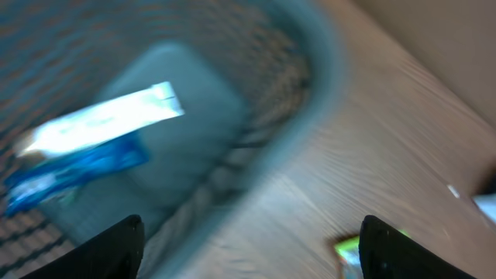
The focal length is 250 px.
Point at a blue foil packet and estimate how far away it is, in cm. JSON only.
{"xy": [35, 184], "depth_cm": 35.7}
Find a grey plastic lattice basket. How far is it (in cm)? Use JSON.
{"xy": [243, 53], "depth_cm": 32.0}
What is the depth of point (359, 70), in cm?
51.9
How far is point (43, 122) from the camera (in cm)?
34.6
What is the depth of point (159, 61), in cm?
43.8
